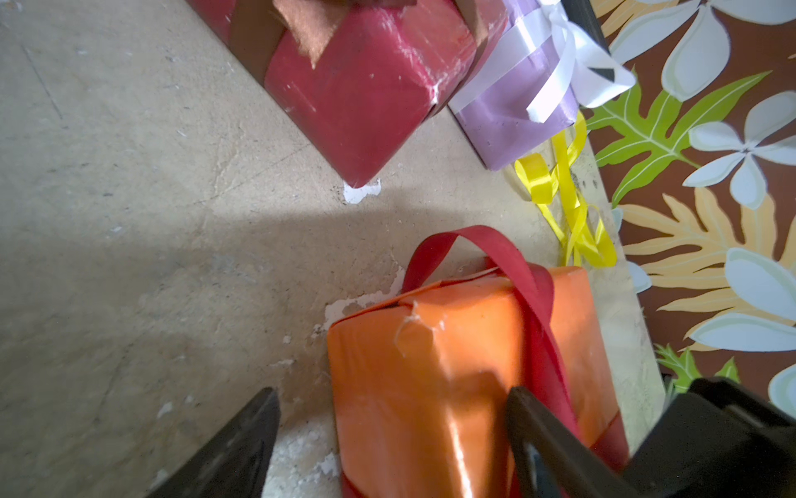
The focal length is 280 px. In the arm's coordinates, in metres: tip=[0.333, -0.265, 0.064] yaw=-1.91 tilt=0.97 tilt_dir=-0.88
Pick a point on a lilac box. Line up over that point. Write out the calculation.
Lilac box: pixel (504, 135)
Going straight down, the gripper lands at: (396, 404)
Offset right in the picture ≈ 0.129 m
Offset up in the picture ≈ 0.177 m
Picture right, in the arm's axes = (cos(yaw), sin(yaw)) = (cos(-1.91), sin(-1.91)) = (-0.333, -0.943)
Picture up, in the arm's axes = (-sin(yaw), cos(yaw)) = (0.943, -0.333)
Move = offset right · picture right + offset up · picture up = 0.129 · (-0.333, -0.943) + 0.177 · (0.943, -0.333) = (0.124, -0.181) m
Target = tip + move = (0.333, -0.265) + (0.124, -0.181) = (0.457, -0.446) m
Length of the move = √(0.124² + (-0.181)²) = 0.219 m
Lined up already (within 0.02 m)? 0.219 ≥ 0.02, so no
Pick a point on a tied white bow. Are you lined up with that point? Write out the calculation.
Tied white bow: pixel (545, 23)
Going straight down, the gripper lands at: (396, 404)
Offset right in the picture ≈ 0.114 m
Offset up in the picture ≈ 0.230 m
Picture right, in the arm's axes = (cos(yaw), sin(yaw)) = (cos(-1.91), sin(-1.91)) = (-0.333, -0.943)
Picture up, in the arm's axes = (-sin(yaw), cos(yaw)) = (0.943, -0.333)
Move = offset right · picture right + offset up · picture up = 0.114 · (-0.333, -0.943) + 0.230 · (0.943, -0.333) = (0.179, -0.184) m
Target = tip + move = (0.333, -0.265) + (0.179, -0.184) = (0.512, -0.449) m
Length of the move = √(0.179² + (-0.184)²) = 0.257 m
Lined up (within 0.02 m)? 0.257 ≥ 0.02, so no
